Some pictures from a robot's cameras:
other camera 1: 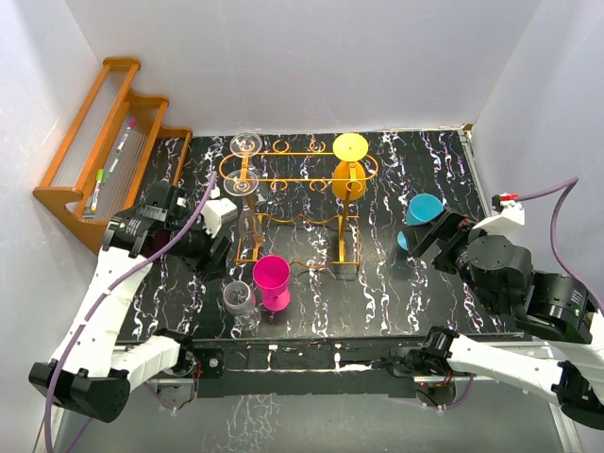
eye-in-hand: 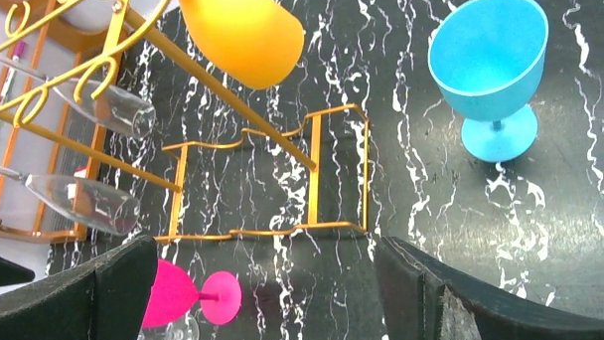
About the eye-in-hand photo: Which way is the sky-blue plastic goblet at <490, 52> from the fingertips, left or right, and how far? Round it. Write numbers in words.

Right: nineteen centimetres.

